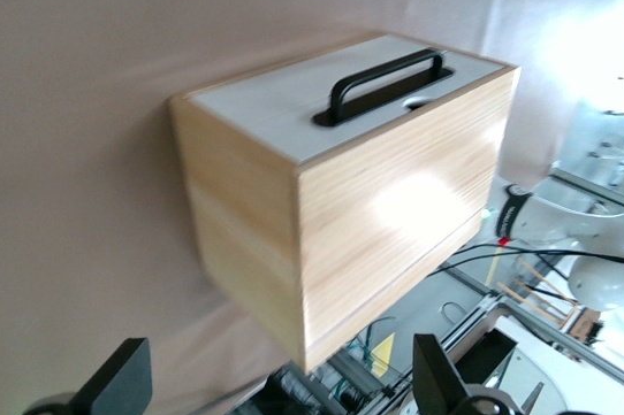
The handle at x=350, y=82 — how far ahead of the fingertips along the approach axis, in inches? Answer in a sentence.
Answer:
The axial distance from the jaws to the handle at x=350, y=82 is 9.8 in.
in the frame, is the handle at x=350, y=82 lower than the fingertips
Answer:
No.
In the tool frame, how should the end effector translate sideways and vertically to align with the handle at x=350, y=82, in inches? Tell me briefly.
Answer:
Go 1.7 in to the right and 4.9 in up.
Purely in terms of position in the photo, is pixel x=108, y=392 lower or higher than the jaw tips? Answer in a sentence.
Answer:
In the photo, pixel x=108, y=392 appears lower than the jaw tips.
